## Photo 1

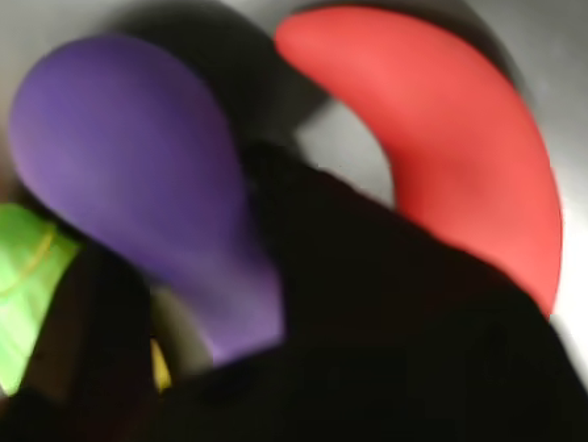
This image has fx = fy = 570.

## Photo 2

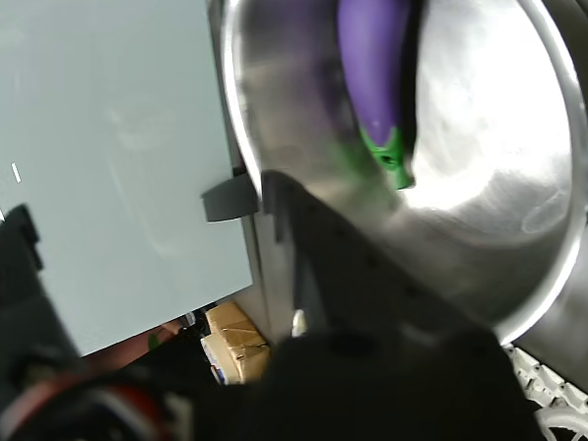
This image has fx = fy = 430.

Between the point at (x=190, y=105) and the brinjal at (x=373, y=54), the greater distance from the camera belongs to the point at (x=190, y=105).
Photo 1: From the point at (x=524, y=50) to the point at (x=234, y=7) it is 5.9 cm.
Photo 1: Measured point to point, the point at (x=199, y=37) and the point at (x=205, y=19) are 0.4 cm apart.
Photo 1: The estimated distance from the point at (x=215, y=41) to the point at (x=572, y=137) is 8.2 cm.
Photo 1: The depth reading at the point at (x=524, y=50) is 10.5 cm.
